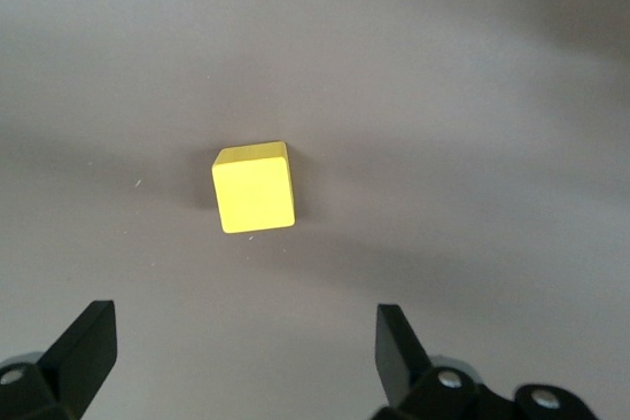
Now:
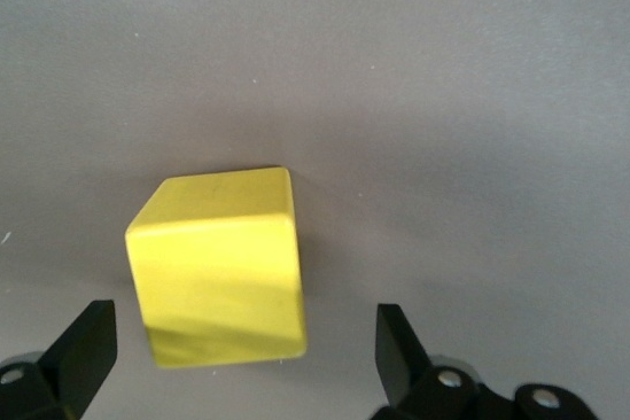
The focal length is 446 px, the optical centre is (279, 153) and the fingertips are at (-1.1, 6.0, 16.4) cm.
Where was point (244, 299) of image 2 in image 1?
[265, 198]
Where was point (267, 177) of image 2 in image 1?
[275, 144]
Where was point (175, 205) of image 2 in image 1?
[231, 156]
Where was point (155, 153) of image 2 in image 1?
[217, 136]
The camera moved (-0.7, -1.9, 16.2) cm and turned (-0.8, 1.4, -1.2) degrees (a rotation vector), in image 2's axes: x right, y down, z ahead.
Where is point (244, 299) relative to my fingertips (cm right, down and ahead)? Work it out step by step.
Match in image 1: (265, 198)
Lens distortion: small
With the camera's turn undone = (265, 198) rotated by (0.8, -1.4, 1.2) degrees = (253, 191)
Parallax in y = 191 − 299 = -108 px
Pixels from centre = 191 − 153 = 38 px
Depth = (focal length × move down − pixels from centre × move ahead) / parallax = (446 × (-1.9) − 38 × 16.2) / (-108) = (-847.4 − 615.6) / (-108) = -1463 / (-108) = 13.5 cm
Right of the camera = (x − centre x) × depth / focal length = (244 − 279) × 13.5 / 446 = -1.1 cm
Down from the camera = (y − centre y) × depth / focal length = (299 − 153) × 13.5 / 446 = 4.4 cm
From the fingertips = (right, down, depth) − fingertips = (-1.1, 4.4, 13.5) − (-1.1, 6.0, 16.4) = (0.0, -1.6, -2.9) cm
Would the fingertips close on that exact spot? no
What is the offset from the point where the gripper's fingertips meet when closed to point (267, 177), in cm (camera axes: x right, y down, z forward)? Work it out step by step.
Match in image 1: (275, 144)
Lens distortion: small
With the camera's turn undone = (275, 144) rotated by (0.8, -1.4, 1.2) degrees = (264, 138)
Parallax in y = 138 − 177 = -39 px
Pixels from centre = 138 − 153 = -15 px
Depth = (focal length × move down − pixels from centre × move ahead) / parallax = (446 × (-1.9) − (-15) × 16.2) / (-39) = (-847.4 − (-243)) / (-39) = -604.4 / (-39) = 15.5 cm
Right of the camera = (x − centre x) × depth / focal length = (267 − 279) × 15.5 / 446 = -0.4 cm
Down from the camera = (y − centre y) × depth / focal length = (177 − 153) × 15.5 / 446 = 0.8 cm
From the fingertips = (right, down, depth) − fingertips = (-0.4, 0.8, 15.5) − (-1.1, 6.0, 16.4) = (0.7, -5.2, -0.9) cm
Would the fingertips close on that exact spot? no
